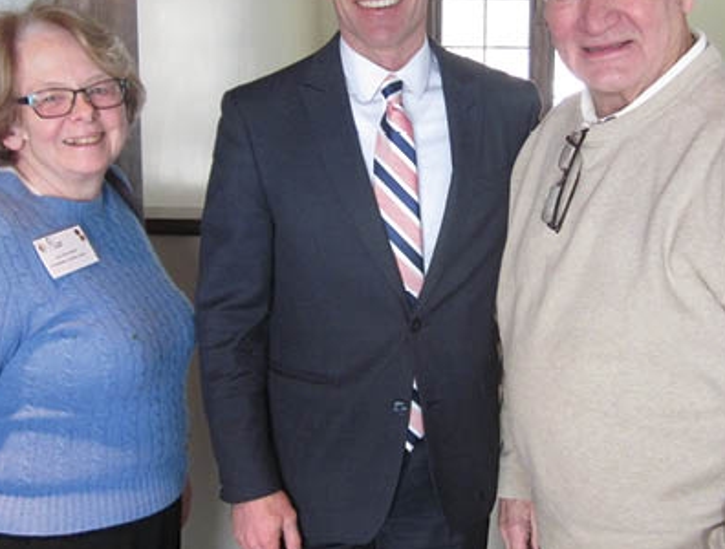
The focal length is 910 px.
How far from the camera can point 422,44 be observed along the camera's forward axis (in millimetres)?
1540

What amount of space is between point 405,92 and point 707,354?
66 cm

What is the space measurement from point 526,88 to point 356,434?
0.67 m

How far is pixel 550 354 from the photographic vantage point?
4.07 feet

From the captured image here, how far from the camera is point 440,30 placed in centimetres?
746

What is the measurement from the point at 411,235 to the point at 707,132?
1.61ft

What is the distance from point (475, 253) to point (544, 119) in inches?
9.5

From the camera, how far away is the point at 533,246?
1.30 meters

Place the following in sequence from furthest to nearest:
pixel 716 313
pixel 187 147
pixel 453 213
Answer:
pixel 187 147 → pixel 453 213 → pixel 716 313

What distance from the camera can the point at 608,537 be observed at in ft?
4.04

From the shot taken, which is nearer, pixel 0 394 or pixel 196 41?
pixel 0 394

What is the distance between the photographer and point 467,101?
152 centimetres

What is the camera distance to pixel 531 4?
24.1 feet

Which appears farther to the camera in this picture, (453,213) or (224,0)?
(224,0)

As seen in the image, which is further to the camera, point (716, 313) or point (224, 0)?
point (224, 0)

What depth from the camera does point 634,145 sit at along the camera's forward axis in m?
1.20

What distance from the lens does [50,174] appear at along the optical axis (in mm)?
1342

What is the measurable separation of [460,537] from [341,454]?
0.26 meters

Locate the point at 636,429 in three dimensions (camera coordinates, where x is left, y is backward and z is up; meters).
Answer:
(-0.35, -1.18, -0.20)

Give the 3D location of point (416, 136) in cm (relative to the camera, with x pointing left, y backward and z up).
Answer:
(-9, -150, 23)

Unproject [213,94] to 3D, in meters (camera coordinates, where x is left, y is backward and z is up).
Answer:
(0.63, -3.76, 0.76)

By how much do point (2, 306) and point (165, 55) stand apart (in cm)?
199

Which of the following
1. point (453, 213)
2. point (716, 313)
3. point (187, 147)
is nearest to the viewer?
point (716, 313)
